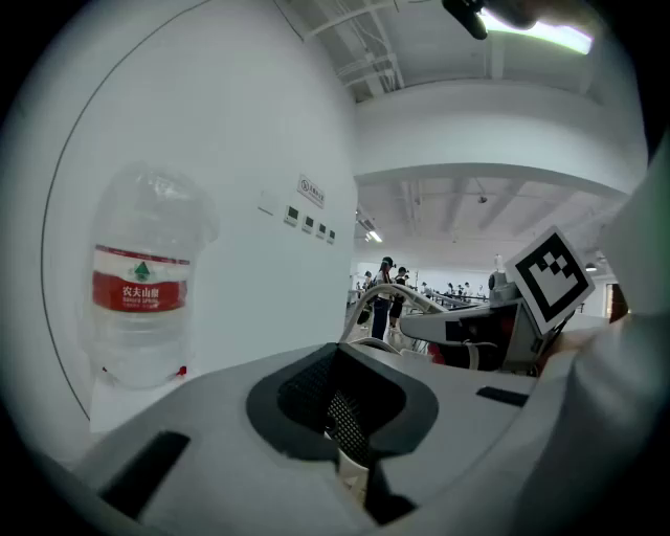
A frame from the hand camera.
**Question:** Ranking the point at (214, 183) and the point at (437, 283) by distance from the camera, which comes out farther?
[a] the point at (437, 283) [b] the point at (214, 183)
**Answer:** a

**Question:** Please compare the point at (203, 161) and the point at (198, 219) and say which is nearer to the camera.
[a] the point at (203, 161) [b] the point at (198, 219)
**Answer:** b

**Question:** Is the point at (292, 266) less than 100 cm out from the lens?
[a] Yes [b] No
**Answer:** a

